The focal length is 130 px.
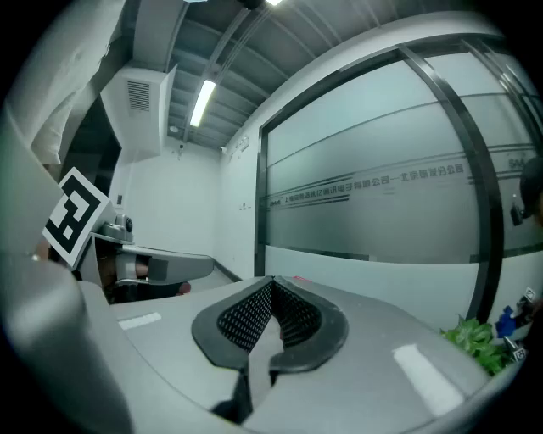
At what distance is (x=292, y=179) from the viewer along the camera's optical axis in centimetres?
113.3

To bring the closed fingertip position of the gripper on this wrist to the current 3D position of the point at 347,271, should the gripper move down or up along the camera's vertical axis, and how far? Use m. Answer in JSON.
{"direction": "down", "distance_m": 0.354}

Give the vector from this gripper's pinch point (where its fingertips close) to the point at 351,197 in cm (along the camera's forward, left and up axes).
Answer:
(64.5, -52.7, 15.7)

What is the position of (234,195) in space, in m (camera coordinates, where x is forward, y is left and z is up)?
(2.210, 0.664, 0.329)

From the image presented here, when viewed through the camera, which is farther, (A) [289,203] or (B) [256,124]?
(B) [256,124]

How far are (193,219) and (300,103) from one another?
3.361 metres

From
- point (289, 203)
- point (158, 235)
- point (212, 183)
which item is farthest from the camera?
point (212, 183)

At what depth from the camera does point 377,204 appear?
0.628 meters

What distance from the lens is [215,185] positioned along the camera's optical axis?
3394 millimetres

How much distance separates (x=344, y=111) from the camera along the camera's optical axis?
701mm

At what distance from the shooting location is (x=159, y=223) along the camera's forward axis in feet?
8.454

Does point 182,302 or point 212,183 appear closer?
point 182,302

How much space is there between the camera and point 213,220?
3346 mm

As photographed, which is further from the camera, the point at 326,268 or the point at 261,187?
the point at 261,187

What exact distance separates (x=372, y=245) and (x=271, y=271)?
3.585ft

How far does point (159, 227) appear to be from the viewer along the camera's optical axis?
2556 millimetres

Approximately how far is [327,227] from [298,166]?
0.577 metres

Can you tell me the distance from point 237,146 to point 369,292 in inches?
110.41

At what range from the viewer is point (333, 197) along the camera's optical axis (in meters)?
0.853

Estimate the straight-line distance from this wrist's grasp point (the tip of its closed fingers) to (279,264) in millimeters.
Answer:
1309

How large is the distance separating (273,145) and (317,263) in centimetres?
125.4

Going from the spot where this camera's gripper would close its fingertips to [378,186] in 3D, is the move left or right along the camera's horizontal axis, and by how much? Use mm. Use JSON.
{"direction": "right", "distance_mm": 636}

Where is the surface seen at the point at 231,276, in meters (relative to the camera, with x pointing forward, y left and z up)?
(2.163, 0.752, -1.165)

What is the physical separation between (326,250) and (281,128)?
125.8 centimetres

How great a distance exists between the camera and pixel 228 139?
288.7 cm

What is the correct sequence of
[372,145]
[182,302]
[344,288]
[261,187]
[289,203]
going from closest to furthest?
[182,302] → [372,145] → [344,288] → [289,203] → [261,187]

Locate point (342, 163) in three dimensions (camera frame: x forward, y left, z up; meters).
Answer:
(0.777, -0.482, 0.347)
